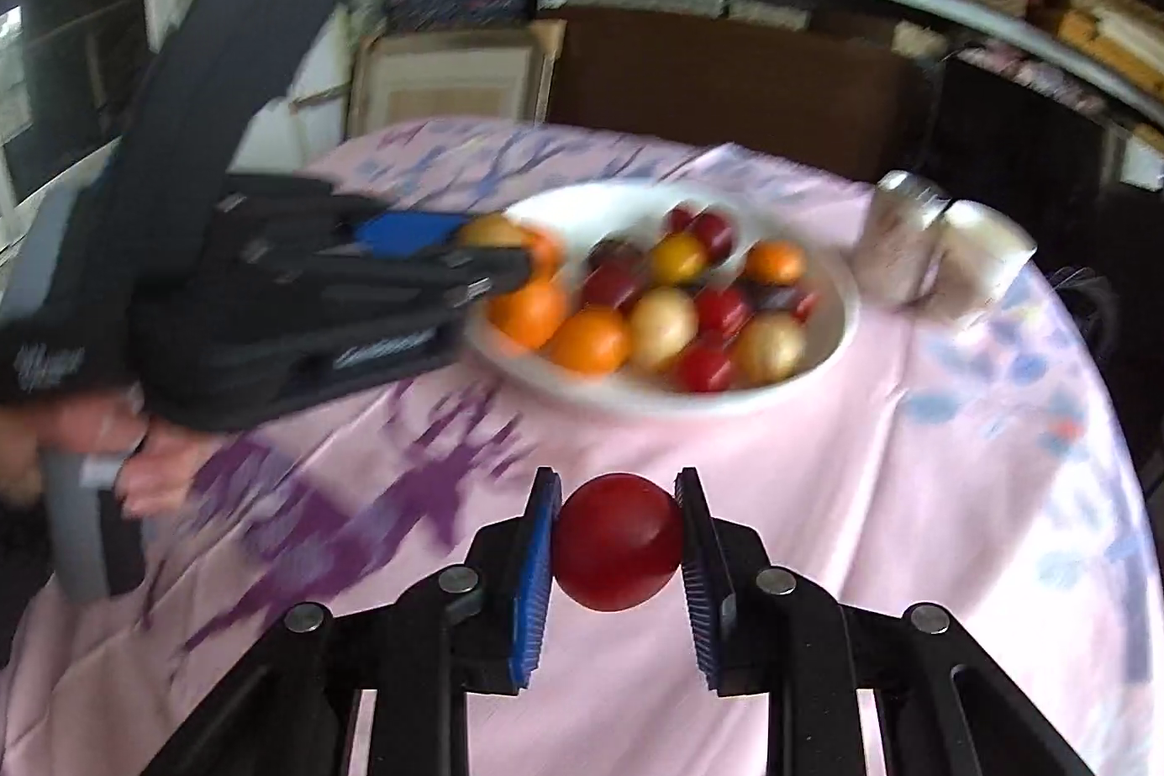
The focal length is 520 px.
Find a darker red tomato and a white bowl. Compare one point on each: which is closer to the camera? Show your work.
Darker red tomato: pixel (706, 366), depth ≈ 26.1 cm
White bowl: pixel (580, 213), depth ≈ 40.5 cm
Comparison: 26.1 < 40.5
Closer: darker red tomato
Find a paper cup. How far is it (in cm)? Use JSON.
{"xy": [982, 248], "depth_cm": 28.9}
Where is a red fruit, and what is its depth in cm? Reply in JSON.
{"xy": [617, 529], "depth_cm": 10.5}
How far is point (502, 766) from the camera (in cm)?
13.9
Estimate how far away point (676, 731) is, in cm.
15.3
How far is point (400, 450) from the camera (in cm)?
24.7
